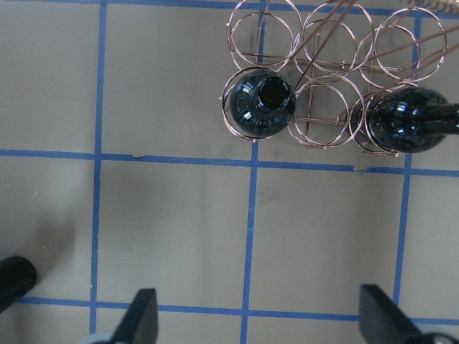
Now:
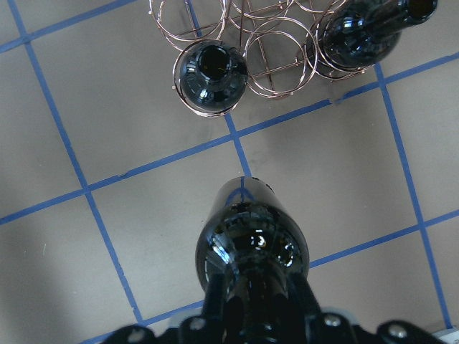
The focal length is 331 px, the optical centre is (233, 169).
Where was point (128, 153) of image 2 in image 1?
[150, 139]
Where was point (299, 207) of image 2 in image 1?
[286, 254]
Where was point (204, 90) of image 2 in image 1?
[249, 113]
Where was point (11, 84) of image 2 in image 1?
[73, 34]
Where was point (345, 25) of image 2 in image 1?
[398, 108]
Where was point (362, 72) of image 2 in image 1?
[396, 155]
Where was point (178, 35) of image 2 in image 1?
[242, 54]
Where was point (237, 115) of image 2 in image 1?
[263, 146]
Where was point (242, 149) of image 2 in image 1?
[255, 179]
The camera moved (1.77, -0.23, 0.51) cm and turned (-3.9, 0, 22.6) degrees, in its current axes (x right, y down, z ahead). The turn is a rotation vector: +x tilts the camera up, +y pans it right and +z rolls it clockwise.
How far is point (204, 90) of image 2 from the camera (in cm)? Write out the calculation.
Same point in image 1: (249, 113)
Lens distortion: small
With the camera's turn undone = (249, 113) rotated by (3.9, 0, -22.6) degrees = (222, 88)
Disparity in x = 222 − 204 = 18 px
Pixels from centre = 222 − 233 = -11 px
Depth = (focal length × move right − pixels from centre × move ahead) ÷ disparity = (331 × 1.77 − (-11) × 0.51) ÷ 18 = (585.87 − (-5.61)) ÷ 18 = 591.48 ÷ 18 = 32.9 cm
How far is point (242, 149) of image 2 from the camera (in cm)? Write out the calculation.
Same point in image 1: (255, 179)
Lens distortion: small
With the camera's turn undone = (255, 179) rotated by (3.9, 0, -22.6) degrees = (253, 148)
Disparity in x = 253 − 242 = 11 px
Pixels from centre = 253 − 233 = 20 px
Depth = (focal length × move right − pixels from centre × move ahead) ÷ disparity = (331 × 1.77 − 20 × 0.51) ÷ 11 = (585.87 − 10.2) ÷ 11 = 575.67 ÷ 11 = 52.3 cm
